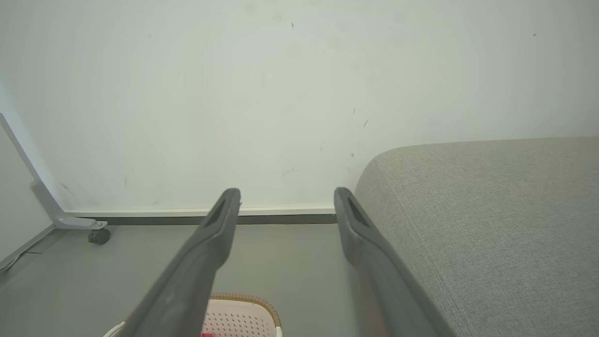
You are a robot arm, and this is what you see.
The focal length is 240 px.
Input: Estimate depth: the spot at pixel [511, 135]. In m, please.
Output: 0.628 metres.
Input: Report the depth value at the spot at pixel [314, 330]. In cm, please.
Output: 49.1 centimetres.
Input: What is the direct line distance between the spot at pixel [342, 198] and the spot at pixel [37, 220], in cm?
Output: 109.2 centimetres.
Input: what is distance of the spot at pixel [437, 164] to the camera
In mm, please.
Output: 415 millimetres.
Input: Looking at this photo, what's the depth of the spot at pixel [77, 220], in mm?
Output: 767 millimetres.
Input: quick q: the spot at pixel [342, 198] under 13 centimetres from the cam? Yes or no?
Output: Yes.
